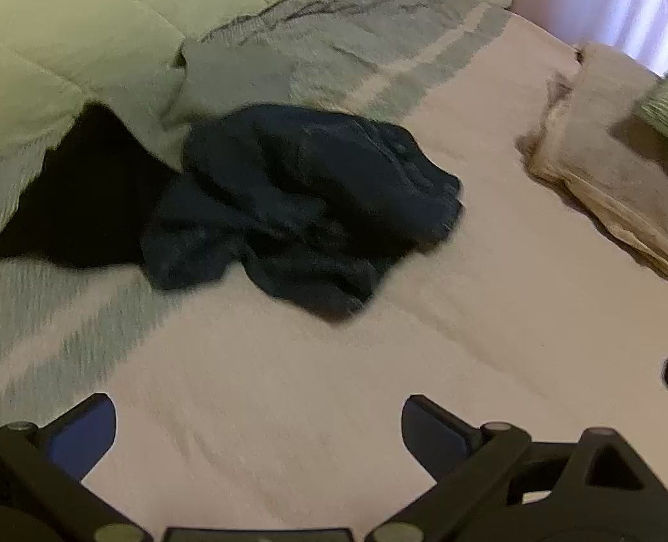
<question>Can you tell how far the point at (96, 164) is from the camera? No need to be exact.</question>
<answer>The distance from the camera to the point at (96, 164) is 55cm.</answer>
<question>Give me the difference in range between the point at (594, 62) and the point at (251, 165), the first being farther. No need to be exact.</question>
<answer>From the camera, the point at (594, 62) is more distant than the point at (251, 165) by 18cm.</answer>
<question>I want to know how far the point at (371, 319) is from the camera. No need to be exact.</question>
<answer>The distance from the camera to the point at (371, 319) is 51cm.</answer>
